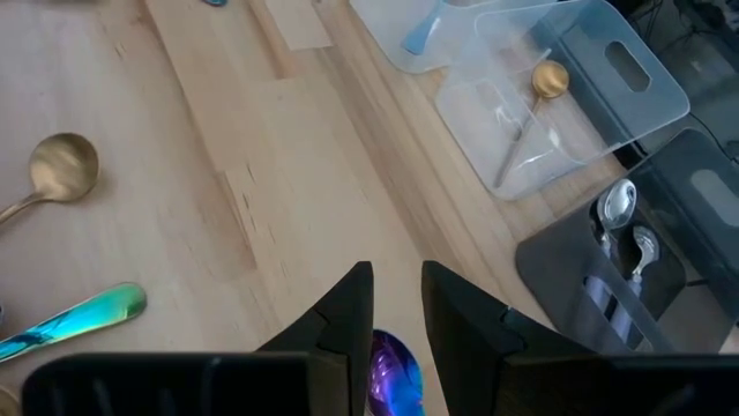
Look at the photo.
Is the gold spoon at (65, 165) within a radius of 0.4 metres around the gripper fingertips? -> Yes.
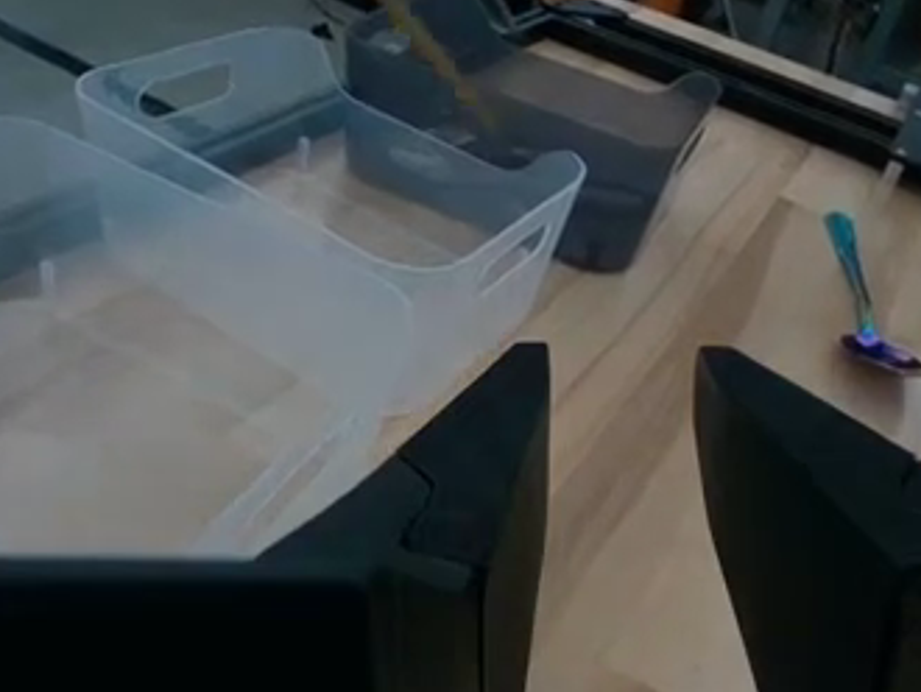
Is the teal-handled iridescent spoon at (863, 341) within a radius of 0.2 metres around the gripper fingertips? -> No.
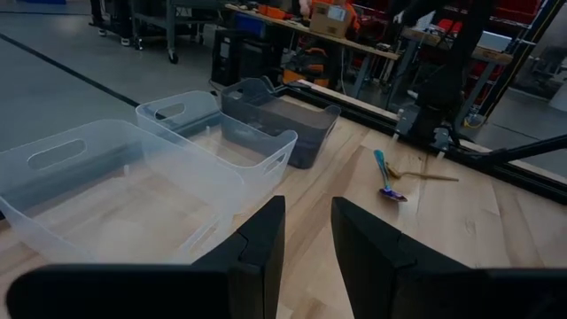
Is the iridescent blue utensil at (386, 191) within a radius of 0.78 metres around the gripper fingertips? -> Yes.
